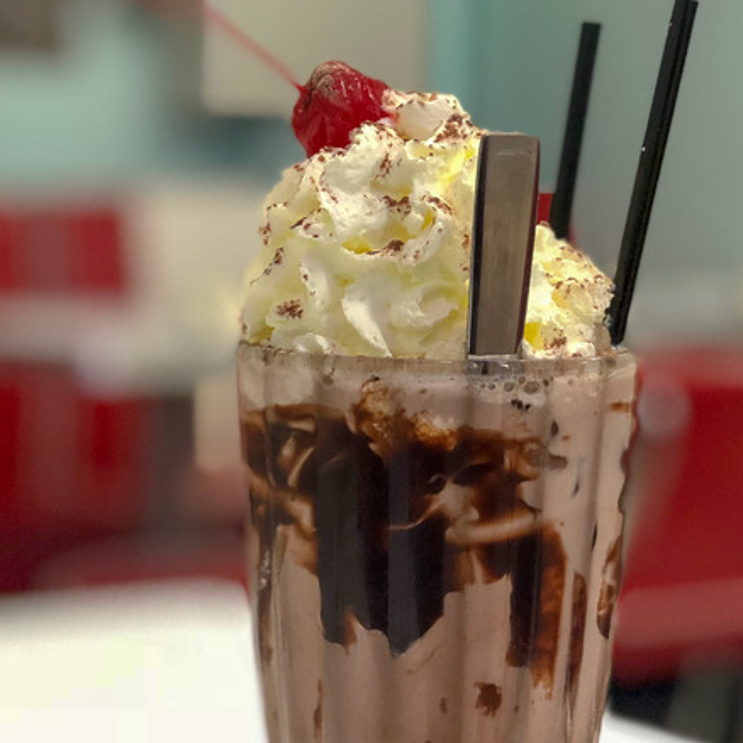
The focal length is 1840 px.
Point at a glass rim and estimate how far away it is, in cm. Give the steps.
Location: (435, 362)
Opposite edges: (238, 358), (631, 362)
Apparent size = sqrt((631 - 238)^2 + (362 - 358)^2) = 393 px
Actual size: about 8.2 cm
Depth = focal length * actual size / apparent size = 1840 * 8.2 / 393 = 38.4 cm
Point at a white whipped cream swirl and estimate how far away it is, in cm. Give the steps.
Location: (401, 250)
Opposite edges: (262, 226), (608, 287)
Apparent size = sqrt((608 - 262)^2 + (287 - 226)^2) = 351 px
Actual size: about 7.7 cm
Depth = focal length * actual size / apparent size = 1840 * 7.7 / 351 = 40.4 cm
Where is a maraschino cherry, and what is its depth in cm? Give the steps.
Location: (335, 106)
Opposite edges: (297, 138), (374, 78)
Apparent size = sqrt((374 - 297)^2 + (138 - 78)^2) = 98 px
Actual size: about 2.2 cm
Depth = focal length * actual size / apparent size = 1840 * 2.2 / 98 = 41.3 cm
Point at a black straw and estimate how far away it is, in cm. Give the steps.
Location: (574, 131)
Opposite edges: (558, 236), (591, 22)
Apparent size = sqrt((591 - 558)^2 + (236 - 22)^2) = 217 px
Actual size: about 5.0 cm
Depth = focal length * actual size / apparent size = 1840 * 5.0 / 217 = 42.4 cm
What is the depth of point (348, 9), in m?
0.50
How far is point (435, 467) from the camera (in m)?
0.38
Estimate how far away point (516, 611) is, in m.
0.39
